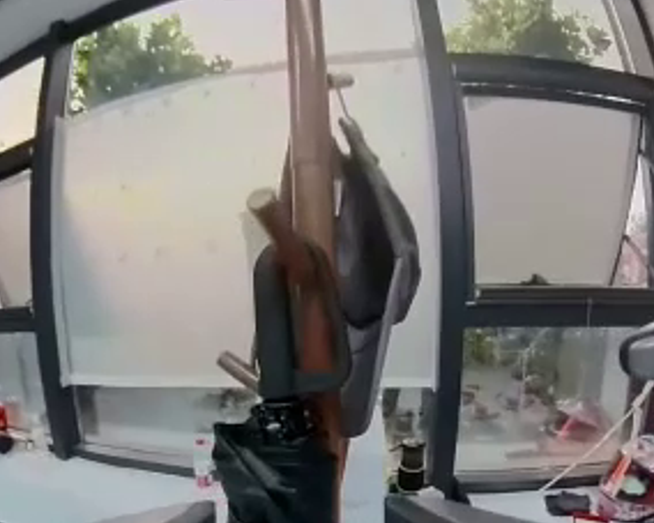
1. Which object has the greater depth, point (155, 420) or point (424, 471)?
Point (155, 420), by depth.
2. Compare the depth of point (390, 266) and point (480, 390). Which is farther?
Point (480, 390) is more distant.
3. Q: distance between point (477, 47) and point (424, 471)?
Close to 1.60 m.
